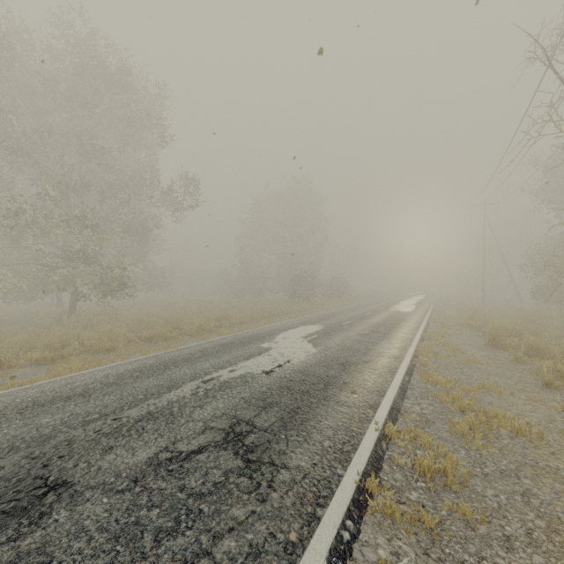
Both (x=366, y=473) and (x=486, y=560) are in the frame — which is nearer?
(x=486, y=560)

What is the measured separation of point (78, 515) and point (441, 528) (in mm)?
3604

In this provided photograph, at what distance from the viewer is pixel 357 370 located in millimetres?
7336

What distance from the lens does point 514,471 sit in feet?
12.4

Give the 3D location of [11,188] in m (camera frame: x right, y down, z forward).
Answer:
(-14.95, -5.19, 15.61)

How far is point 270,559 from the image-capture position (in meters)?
2.39

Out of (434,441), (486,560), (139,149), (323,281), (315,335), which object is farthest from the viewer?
(323,281)

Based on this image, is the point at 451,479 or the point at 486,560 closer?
the point at 486,560

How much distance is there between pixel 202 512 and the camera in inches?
111

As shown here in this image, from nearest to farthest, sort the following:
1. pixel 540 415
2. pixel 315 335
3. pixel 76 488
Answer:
pixel 76 488 < pixel 540 415 < pixel 315 335

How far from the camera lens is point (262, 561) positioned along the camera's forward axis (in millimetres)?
2361

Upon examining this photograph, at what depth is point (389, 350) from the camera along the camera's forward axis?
31.4 ft

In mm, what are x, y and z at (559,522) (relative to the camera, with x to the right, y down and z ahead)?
(2918, 2528, 2969)

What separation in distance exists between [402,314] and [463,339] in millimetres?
7649

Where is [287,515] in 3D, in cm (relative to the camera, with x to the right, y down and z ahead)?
(6, 234, 282)

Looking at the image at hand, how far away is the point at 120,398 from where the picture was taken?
5.41 meters

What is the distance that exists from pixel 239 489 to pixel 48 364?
869cm

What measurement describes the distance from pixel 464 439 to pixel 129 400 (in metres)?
5.88

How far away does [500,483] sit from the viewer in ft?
11.6

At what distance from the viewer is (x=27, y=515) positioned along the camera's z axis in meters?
2.72

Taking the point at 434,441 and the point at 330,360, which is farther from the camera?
the point at 330,360

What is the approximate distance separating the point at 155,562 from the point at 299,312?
20051 mm
